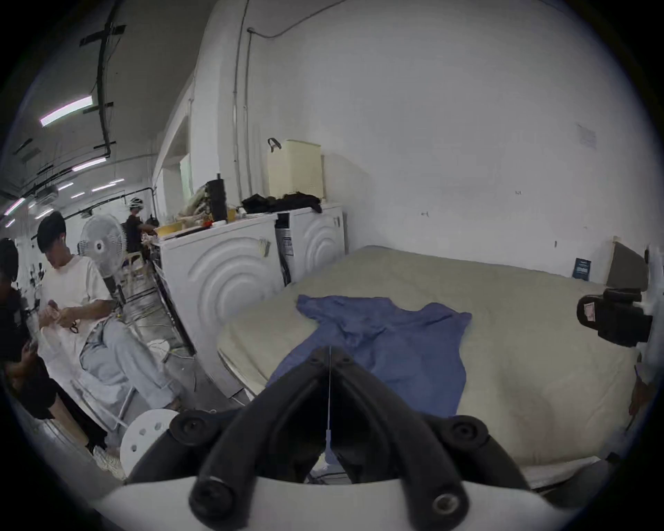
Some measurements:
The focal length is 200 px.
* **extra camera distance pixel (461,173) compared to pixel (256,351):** 440 mm.
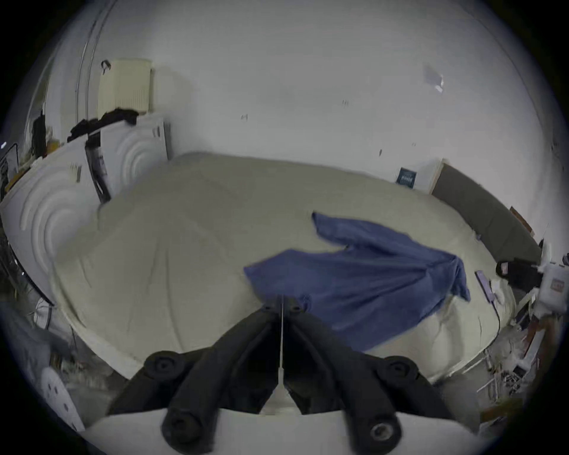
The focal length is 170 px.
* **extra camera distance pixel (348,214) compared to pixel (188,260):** 236 mm.
